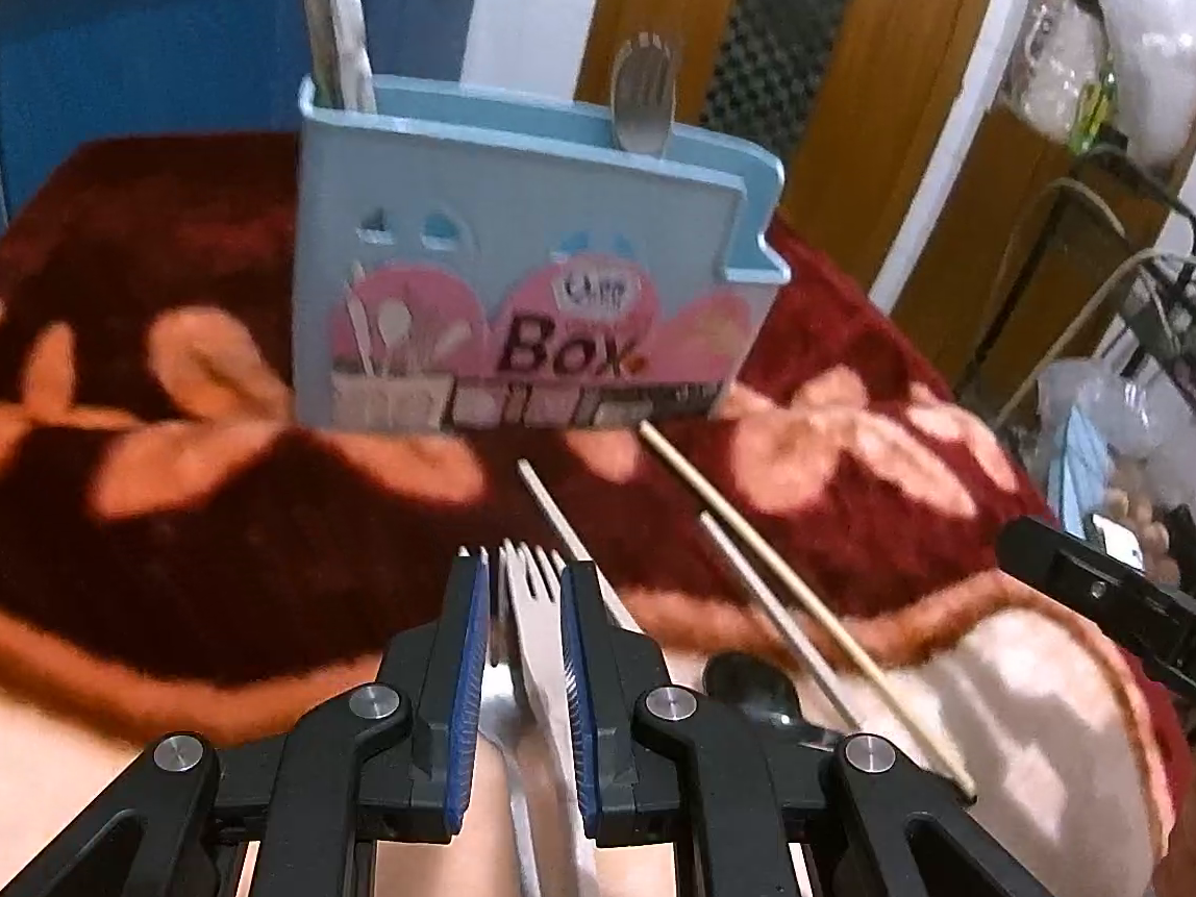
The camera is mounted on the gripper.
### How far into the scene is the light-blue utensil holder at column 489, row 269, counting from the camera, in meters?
approx. 0.198 meters

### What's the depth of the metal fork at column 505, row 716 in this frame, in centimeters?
approx. 15.7 centimeters

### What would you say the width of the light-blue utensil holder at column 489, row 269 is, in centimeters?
approx. 12.6 centimeters

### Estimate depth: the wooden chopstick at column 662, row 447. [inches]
approx. 9.6 inches

